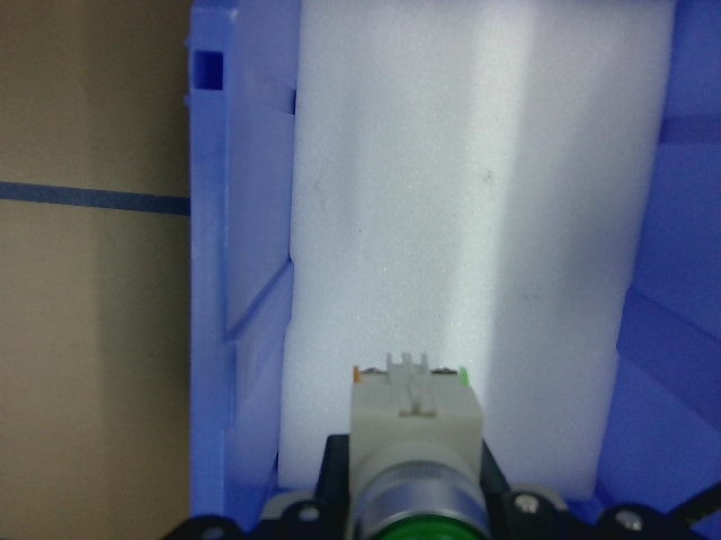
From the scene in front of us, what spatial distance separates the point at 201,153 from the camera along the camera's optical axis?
168mm

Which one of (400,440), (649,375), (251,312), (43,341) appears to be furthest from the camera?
(43,341)

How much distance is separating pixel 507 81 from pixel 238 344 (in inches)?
7.96

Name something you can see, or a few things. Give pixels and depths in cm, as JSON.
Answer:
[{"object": "blue bin", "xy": [241, 280], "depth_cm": 20.1}]

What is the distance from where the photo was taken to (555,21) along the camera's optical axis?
278 mm

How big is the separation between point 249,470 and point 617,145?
0.260m

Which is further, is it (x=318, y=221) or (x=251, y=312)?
(x=318, y=221)

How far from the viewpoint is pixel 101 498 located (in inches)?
13.53

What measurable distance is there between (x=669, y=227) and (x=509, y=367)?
11.8cm

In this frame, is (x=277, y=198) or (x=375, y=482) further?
(x=277, y=198)

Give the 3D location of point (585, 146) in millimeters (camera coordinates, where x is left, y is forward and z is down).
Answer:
(-123, 292, -69)

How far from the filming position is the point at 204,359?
19.0 cm

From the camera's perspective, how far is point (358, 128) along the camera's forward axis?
29.0 cm

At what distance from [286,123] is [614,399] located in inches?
9.98

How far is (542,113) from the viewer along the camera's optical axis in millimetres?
288

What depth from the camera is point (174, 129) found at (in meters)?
0.293

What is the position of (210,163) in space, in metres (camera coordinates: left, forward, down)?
(0.050, 0.169, -0.034)

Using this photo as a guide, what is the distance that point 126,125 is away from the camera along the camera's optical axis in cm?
29.2
